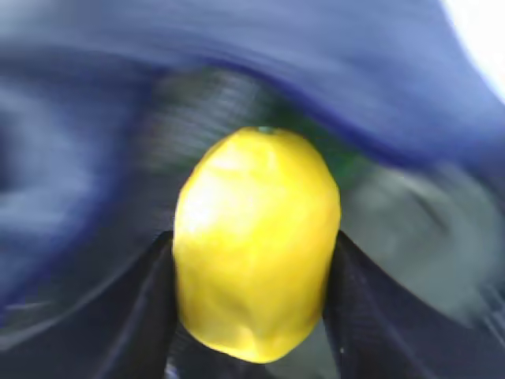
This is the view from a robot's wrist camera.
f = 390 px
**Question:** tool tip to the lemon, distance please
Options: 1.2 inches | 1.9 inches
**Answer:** 1.2 inches

